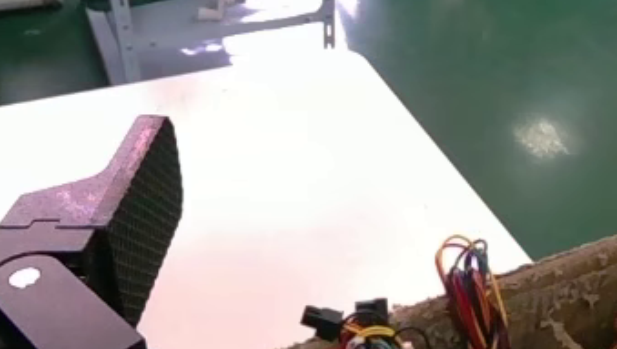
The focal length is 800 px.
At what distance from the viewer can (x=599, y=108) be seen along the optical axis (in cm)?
222.7

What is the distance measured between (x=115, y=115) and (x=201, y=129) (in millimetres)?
123

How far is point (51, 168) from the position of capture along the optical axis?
983 millimetres

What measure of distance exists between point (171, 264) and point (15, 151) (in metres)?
0.29

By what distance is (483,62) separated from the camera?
2437 mm

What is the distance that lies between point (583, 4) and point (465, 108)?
0.82 meters

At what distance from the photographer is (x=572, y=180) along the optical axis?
1987 millimetres

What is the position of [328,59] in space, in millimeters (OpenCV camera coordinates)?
(32, -171, 1159)

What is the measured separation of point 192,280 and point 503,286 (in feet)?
1.49

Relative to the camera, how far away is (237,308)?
31.67 inches

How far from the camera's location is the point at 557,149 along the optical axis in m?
2.09

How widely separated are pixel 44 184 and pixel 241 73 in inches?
12.50

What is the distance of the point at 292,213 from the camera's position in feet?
2.97

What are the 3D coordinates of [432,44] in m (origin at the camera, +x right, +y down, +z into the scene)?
(0.407, -0.426, 2.539)

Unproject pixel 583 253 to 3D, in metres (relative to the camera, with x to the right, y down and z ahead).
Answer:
(0.161, 0.046, 0.458)

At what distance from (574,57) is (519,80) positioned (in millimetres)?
240

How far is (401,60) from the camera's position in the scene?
245.9 centimetres

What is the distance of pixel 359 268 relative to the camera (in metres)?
0.83
